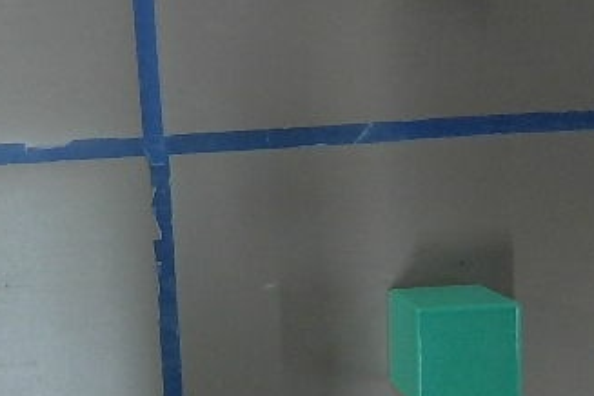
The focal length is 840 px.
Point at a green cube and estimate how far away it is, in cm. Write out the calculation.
Location: (455, 335)
Edge pixels: (389, 348), (520, 348)
Size in the image = 520 - 389 = 131 px
Real size: about 6.3 cm
Depth = focal length * real size / size in the image = 840 * 6.3 / 131 = 40.4 cm
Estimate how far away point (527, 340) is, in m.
0.441
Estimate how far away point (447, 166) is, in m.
0.425
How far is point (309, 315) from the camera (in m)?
0.430
